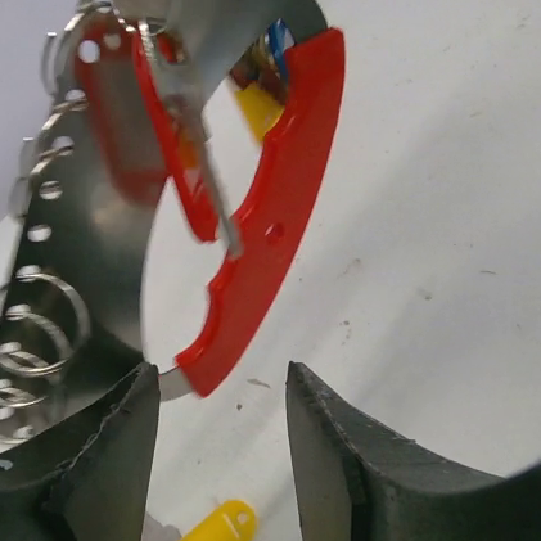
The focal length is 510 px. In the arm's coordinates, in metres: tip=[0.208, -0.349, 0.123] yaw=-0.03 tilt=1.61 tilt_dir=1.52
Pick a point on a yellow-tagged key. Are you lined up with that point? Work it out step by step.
Yellow-tagged key: at (225, 533)
Where the gripper would land if lowered vertically: (334, 496)
Gap right in the image ≈ -0.053 m
Gap up in the image ≈ -0.010 m
Image right, in the arm's axes = (cos(yaw), sin(yaw)) = (cos(-0.03), sin(-0.03)) = (1.000, -0.030)
Image up, in the arm's axes = (-sin(yaw), cos(yaw)) = (0.030, 1.000)
Move = gap right × image right + gap up × image up = -0.053 × (1.000, -0.030) + (-0.010) × (0.030, 1.000) = (-0.053, -0.008) m
New position = tip + move = (0.208, -0.349) + (-0.053, -0.008) = (0.155, -0.357) m
Distance to move = √((-0.053)² + (-0.008)²) = 0.054 m
Lined up (within 0.02 m)? 0.054 ≥ 0.02, so no
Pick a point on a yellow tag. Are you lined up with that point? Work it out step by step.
Yellow tag: at (262, 112)
Where the gripper would land if lowered vertically: (334, 496)
Gap right in the image ≈ 0.035 m (measured in the arm's xy plane; from this camera angle, the point appears left of the landing spot)
Gap up in the image ≈ 0.045 m
Image right, in the arm's axes = (cos(yaw), sin(yaw)) = (cos(-0.03), sin(-0.03)) = (1.000, -0.030)
Image up, in the arm's axes = (-sin(yaw), cos(yaw)) = (0.030, 1.000)
Move = gap right × image right + gap up × image up = 0.035 × (1.000, -0.030) + 0.045 × (0.030, 1.000) = (0.036, 0.044) m
New position = tip + move = (0.208, -0.349) + (0.036, 0.044) = (0.244, -0.305) m
Distance to move = √(0.036² + 0.044²) = 0.057 m
Lined up (within 0.02 m)? 0.057 ≥ 0.02, so no
